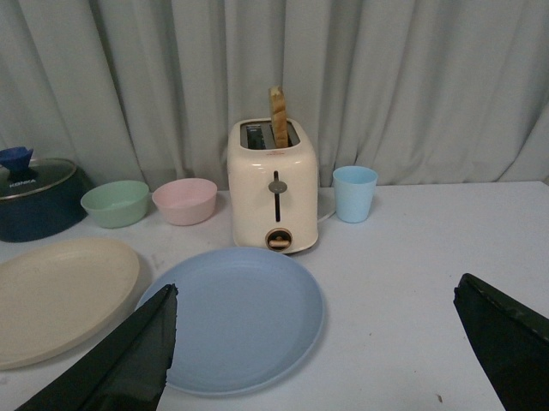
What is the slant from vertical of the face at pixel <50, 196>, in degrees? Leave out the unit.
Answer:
0
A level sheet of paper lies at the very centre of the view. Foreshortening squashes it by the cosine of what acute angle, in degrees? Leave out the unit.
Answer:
60
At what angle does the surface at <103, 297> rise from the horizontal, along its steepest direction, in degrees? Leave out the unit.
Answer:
4
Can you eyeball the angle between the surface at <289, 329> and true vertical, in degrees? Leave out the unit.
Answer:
85
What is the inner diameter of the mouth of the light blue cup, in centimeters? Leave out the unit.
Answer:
8
